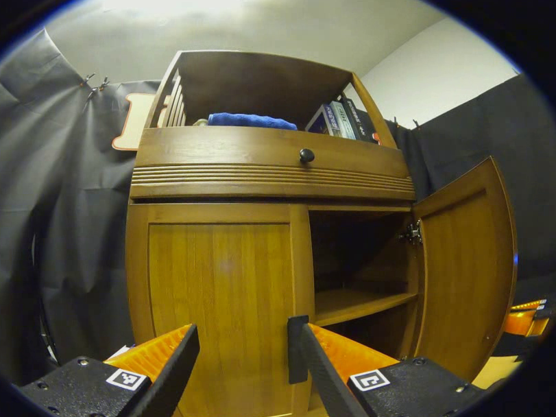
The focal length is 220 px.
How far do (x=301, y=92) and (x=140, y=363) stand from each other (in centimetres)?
83.0

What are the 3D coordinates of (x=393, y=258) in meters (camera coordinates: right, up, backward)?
(0.281, -0.127, -0.461)

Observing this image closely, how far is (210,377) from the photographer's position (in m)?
0.22

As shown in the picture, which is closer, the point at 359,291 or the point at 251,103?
the point at 359,291

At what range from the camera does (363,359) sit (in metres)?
0.08

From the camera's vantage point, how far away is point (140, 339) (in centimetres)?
20.0

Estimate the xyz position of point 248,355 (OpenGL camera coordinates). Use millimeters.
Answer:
(-35, -236, -244)

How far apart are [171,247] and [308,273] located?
0.645 feet

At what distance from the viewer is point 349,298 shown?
44.9 cm

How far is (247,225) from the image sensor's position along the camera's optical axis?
0.30m

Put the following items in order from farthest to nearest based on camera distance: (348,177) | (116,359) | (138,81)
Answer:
(138,81) → (348,177) → (116,359)

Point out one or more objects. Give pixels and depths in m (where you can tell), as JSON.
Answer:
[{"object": "pale ceiling", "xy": [239, 15]}, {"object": "shoe cabinet", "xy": [266, 180], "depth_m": 0.325}]

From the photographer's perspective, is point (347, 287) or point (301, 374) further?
point (347, 287)

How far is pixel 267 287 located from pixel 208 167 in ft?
0.70

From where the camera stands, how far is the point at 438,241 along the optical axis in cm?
33.9

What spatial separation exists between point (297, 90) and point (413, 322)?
83.0cm

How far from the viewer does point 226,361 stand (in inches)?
9.13

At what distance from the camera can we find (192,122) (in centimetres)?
71.7
